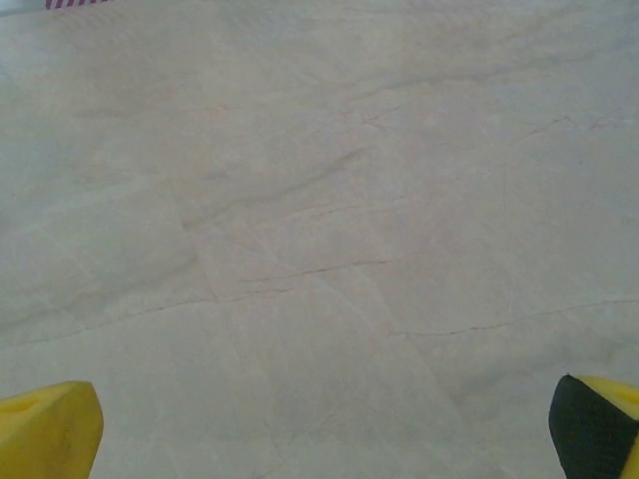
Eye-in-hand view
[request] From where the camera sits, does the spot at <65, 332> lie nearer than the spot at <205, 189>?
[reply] yes
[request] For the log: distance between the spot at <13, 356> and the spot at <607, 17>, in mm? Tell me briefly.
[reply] Somewhere around 361 mm.
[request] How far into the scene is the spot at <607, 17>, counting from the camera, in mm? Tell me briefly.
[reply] Somewhere near 272 mm.
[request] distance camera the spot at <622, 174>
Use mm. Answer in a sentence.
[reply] Its depth is about 193 mm.
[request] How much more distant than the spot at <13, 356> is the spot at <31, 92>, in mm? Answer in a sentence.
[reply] I'd say 141 mm.
